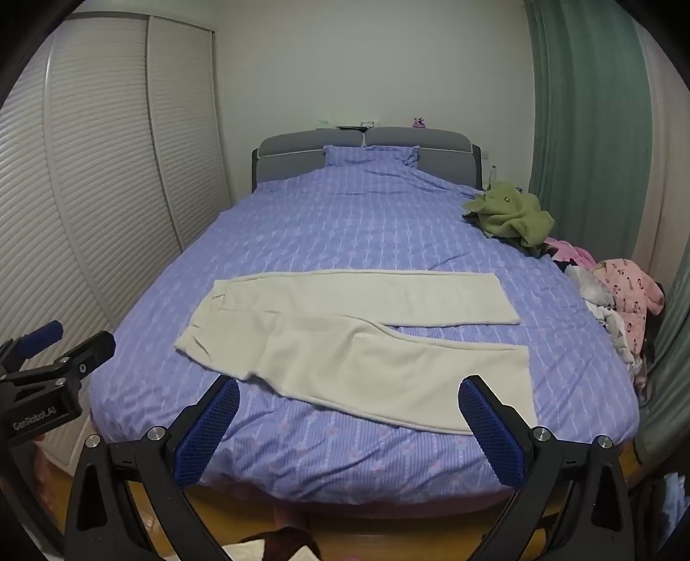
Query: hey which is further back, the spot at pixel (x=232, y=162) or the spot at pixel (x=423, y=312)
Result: the spot at pixel (x=232, y=162)
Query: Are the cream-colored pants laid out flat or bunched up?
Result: The cream-colored pants are laid out flat.
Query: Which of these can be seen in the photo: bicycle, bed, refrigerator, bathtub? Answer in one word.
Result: Bed
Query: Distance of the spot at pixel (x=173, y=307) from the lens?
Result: 73.9 centimetres
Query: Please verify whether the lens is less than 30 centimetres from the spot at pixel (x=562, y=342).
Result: no
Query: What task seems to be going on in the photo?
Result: Someone seems to be using grippers to fold a pair of pants.
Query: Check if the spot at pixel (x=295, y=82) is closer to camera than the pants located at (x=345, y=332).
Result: no
